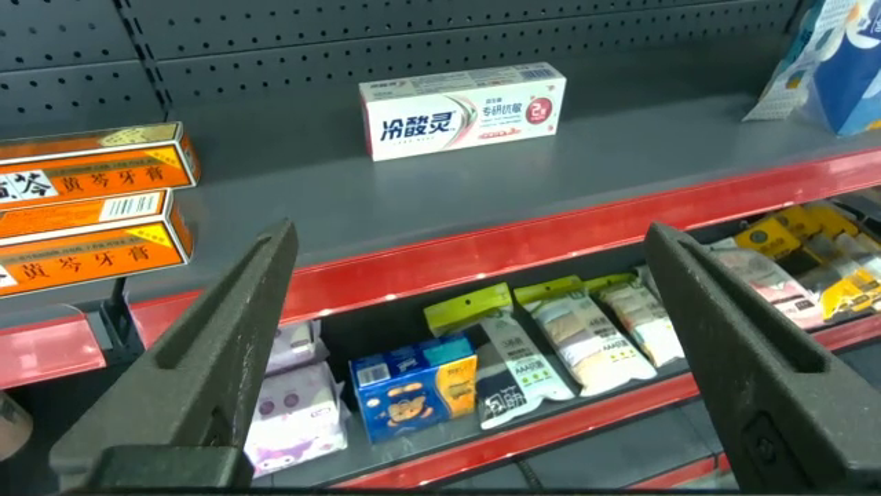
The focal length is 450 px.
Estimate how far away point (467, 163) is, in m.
0.419
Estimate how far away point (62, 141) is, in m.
0.370
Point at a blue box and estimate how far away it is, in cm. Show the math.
Location: (415, 380)
Edge pixels: (359, 402), (475, 372)
Size in pixels = sqrt((475 - 359)^2 + (402 - 372)^2) = 120 px
True size ≈ 15.7 cm
Distance from the camera = focal length * true size / size in pixels = 450 * 15.7 / 120 = 58.9 cm
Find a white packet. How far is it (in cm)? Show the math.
Location: (631, 301)
Edge pixels: (617, 284), (676, 357)
Size in pixels = sqrt((676 - 617)^2 + (357 - 284)^2) = 94 px
True size ≈ 15.8 cm
Distance from the camera = focal length * true size / size in pixels = 450 * 15.8 / 94 = 75.6 cm
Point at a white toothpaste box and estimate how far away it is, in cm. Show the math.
Location: (450, 110)
Edge pixels: (365, 122), (562, 97)
Size in pixels = sqrt((562 - 365)^2 + (122 - 97)^2) = 199 px
True size ≈ 19.1 cm
Distance from the camera = focal length * true size / size in pixels = 450 * 19.1 / 199 = 43.2 cm
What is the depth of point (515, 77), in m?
0.419
